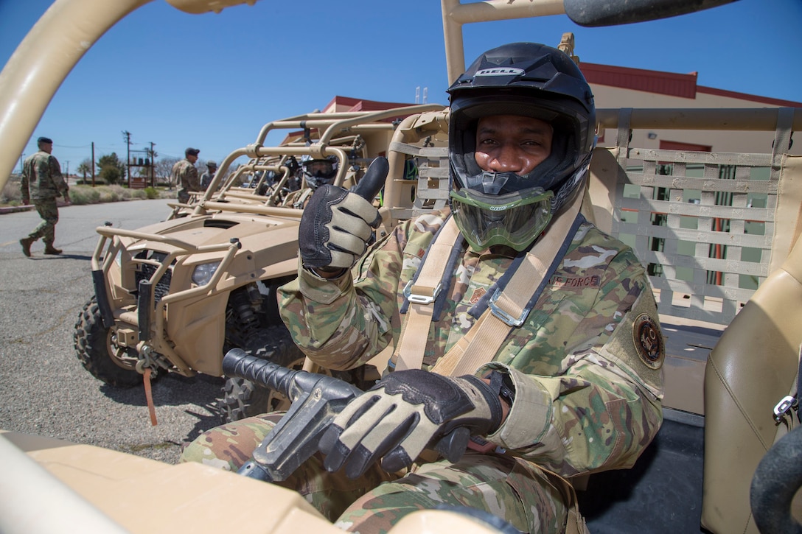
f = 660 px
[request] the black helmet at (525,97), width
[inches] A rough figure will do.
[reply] 10
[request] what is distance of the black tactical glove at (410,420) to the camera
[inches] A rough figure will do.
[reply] 30
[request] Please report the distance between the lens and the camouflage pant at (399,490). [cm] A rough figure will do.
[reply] 89
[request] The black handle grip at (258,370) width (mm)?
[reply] 32
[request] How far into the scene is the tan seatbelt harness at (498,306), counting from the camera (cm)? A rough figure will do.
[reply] 108
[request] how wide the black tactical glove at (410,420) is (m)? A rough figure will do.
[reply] 0.10
